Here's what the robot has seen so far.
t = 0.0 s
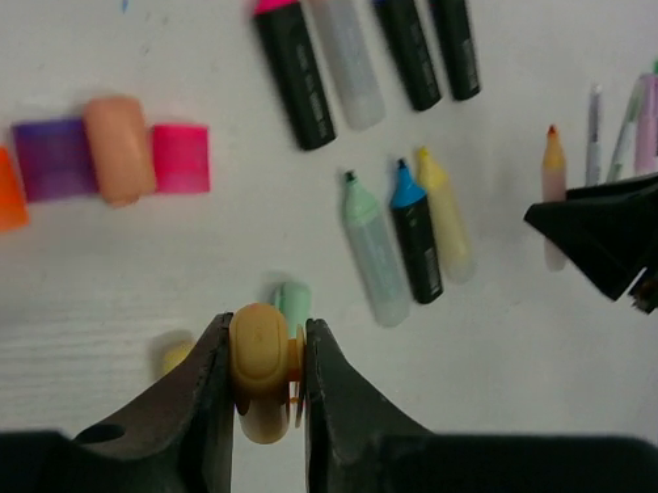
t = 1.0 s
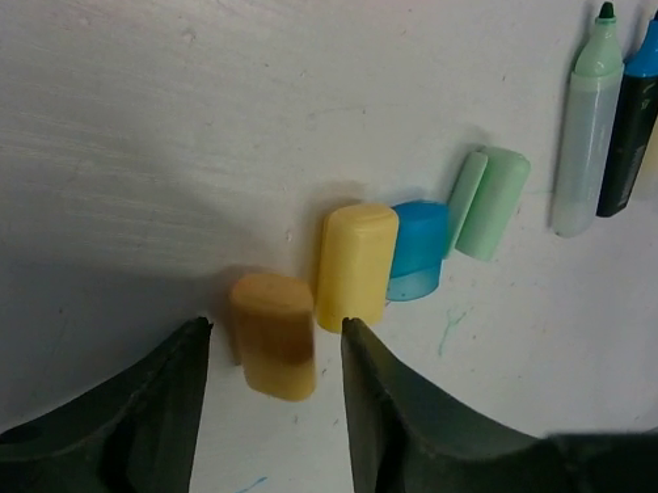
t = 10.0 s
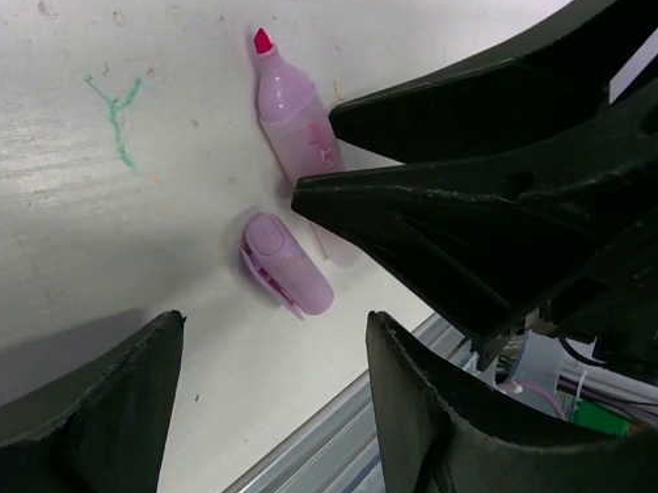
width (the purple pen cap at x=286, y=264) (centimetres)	1.9
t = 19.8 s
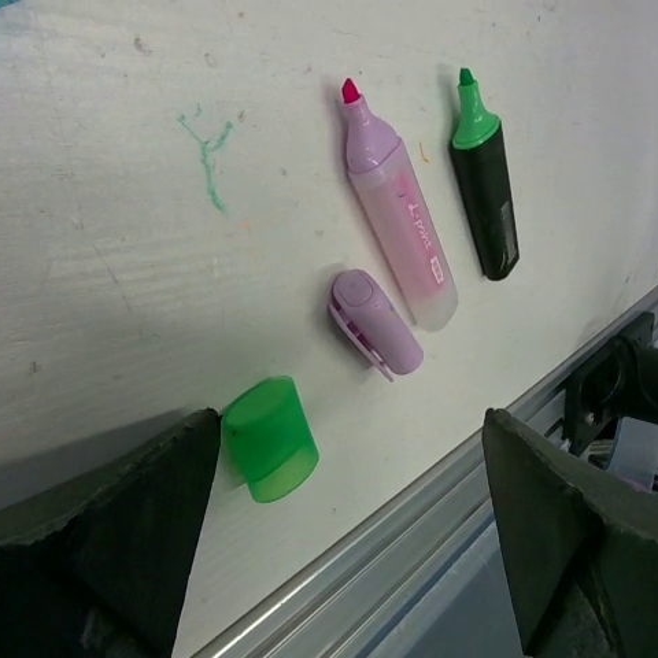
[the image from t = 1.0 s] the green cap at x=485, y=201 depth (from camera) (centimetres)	18.1
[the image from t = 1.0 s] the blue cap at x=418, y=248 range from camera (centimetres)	17.3
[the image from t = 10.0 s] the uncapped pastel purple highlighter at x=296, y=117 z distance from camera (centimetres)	16.9
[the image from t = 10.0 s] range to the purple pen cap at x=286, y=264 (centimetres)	16.9
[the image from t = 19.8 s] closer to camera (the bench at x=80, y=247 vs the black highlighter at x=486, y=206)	bench
